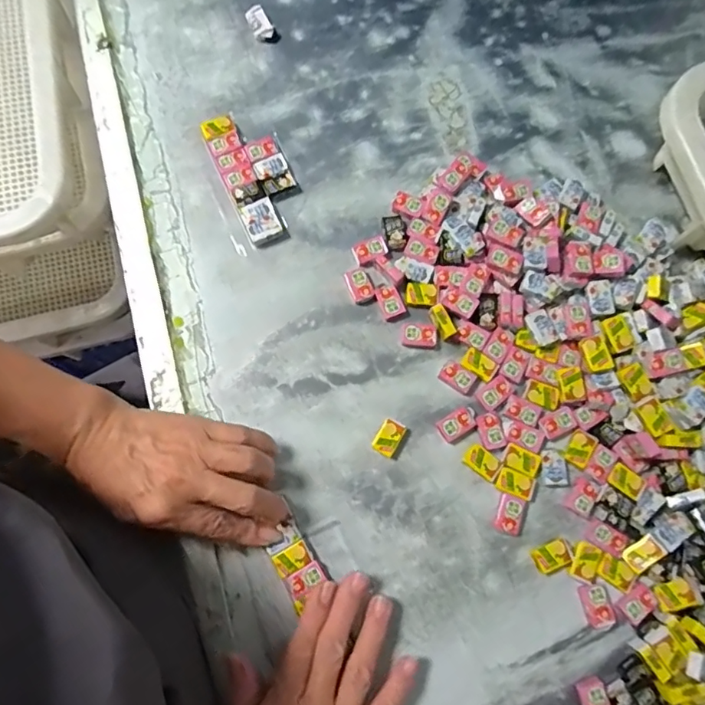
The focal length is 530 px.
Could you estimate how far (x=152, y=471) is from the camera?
0.327 meters

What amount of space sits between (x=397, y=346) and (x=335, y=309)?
0.188ft

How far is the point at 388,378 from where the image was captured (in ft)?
1.334

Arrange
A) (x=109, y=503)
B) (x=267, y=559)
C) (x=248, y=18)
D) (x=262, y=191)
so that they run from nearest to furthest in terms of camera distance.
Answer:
1. (x=109, y=503)
2. (x=267, y=559)
3. (x=262, y=191)
4. (x=248, y=18)

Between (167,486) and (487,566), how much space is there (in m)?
0.229

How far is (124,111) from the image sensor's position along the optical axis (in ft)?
1.505

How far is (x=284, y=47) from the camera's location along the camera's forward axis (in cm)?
48.0

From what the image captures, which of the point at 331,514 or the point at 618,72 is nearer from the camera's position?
the point at 331,514

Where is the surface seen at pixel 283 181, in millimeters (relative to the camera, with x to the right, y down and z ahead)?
(-58, -141, 436)

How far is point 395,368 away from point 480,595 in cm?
17.4

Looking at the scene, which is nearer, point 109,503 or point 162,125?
point 109,503

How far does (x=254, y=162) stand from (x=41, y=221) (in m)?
0.172

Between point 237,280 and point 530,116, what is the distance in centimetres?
29.5

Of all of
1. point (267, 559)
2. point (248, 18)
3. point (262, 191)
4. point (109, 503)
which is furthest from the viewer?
point (248, 18)

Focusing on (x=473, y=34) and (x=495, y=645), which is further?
(x=473, y=34)

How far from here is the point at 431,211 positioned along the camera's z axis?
42.7 cm

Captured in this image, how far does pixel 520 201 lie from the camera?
42.6 centimetres

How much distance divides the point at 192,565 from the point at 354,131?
37.0 cm

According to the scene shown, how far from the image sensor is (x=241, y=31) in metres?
0.481

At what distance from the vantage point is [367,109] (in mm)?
464

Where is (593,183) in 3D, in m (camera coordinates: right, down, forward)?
(0.207, -0.145, 0.452)

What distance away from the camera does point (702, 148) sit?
1.246ft

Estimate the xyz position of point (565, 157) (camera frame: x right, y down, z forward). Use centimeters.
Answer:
(18.5, -16.9, 45.7)
